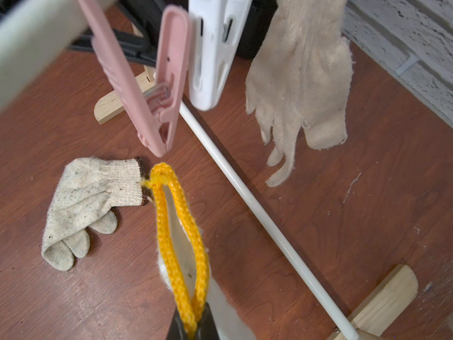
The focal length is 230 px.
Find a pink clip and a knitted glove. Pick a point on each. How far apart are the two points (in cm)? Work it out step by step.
Pink clip: at (171, 59), depth: about 11.9 cm
Knitted glove: at (99, 184), depth: about 30.0 cm
Offset across the image: about 12.8 cm
Depth offset = 30.0 - 11.9 = 18.1 cm
Straight-line distance = sqrt(offset across the image^2 + depth offset^2) = sqrt(12.8^2 + 18.1^2) = 22.2 cm
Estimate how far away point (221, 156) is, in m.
0.312
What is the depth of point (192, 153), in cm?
33.4
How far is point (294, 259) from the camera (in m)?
0.284
